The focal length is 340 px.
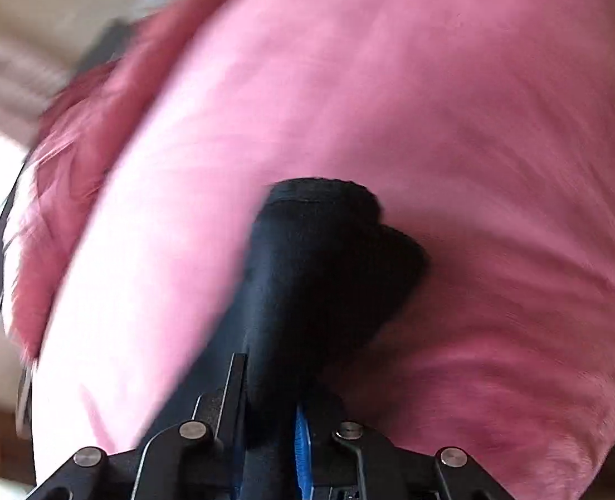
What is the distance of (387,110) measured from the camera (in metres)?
0.235

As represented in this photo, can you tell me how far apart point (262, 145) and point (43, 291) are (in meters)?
1.068

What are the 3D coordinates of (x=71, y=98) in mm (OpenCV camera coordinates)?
(-1168, -811, 1320)

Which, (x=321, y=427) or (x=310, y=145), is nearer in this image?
(x=321, y=427)

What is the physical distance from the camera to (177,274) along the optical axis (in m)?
0.350

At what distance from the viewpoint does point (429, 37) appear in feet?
0.762

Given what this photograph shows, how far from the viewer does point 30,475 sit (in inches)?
54.86

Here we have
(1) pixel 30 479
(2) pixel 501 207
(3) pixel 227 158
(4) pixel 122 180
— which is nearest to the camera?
(2) pixel 501 207

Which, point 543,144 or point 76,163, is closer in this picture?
point 543,144

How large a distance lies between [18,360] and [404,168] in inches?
88.82

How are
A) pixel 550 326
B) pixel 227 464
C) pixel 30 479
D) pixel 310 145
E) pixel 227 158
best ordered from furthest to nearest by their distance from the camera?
pixel 30 479
pixel 227 158
pixel 310 145
pixel 550 326
pixel 227 464

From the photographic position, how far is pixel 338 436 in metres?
0.072

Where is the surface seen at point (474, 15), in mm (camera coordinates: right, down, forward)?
(141, -190, 205)

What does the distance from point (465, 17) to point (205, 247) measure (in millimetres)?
325

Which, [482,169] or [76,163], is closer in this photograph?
[482,169]

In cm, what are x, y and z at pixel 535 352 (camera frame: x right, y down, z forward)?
(10.9, 4.5, 13.0)

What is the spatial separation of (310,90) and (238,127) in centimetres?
11.8

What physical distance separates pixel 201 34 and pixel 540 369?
1.316 m

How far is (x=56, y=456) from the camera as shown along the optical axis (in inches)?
19.09

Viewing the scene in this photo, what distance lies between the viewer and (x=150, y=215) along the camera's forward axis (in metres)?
0.498

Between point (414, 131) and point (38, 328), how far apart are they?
128.9 cm

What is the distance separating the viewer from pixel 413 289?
165 millimetres

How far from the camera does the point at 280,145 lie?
1.030 ft
